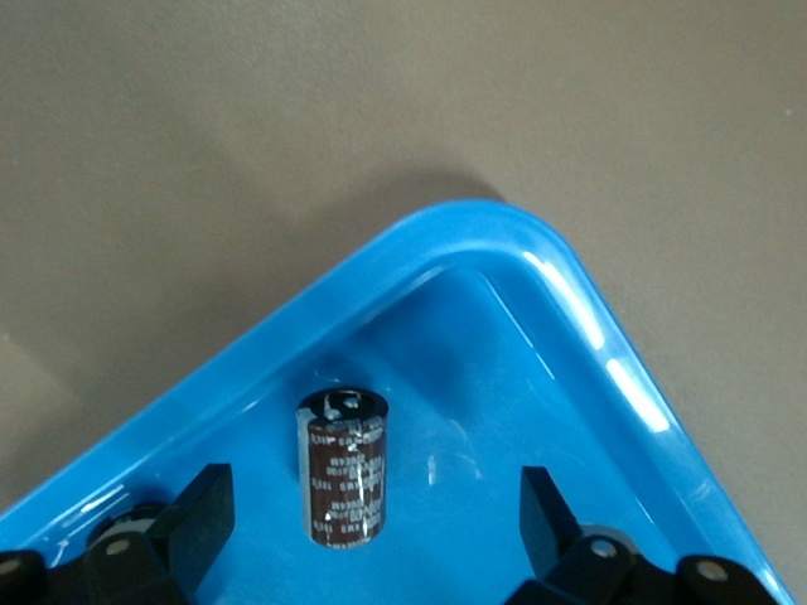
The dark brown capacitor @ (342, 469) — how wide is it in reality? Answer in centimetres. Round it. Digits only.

3

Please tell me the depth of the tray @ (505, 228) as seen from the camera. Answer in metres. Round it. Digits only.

0.13

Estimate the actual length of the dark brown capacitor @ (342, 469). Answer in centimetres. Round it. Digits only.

5

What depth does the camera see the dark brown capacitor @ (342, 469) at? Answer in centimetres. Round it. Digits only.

15

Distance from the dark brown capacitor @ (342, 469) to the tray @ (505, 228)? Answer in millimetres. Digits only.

87

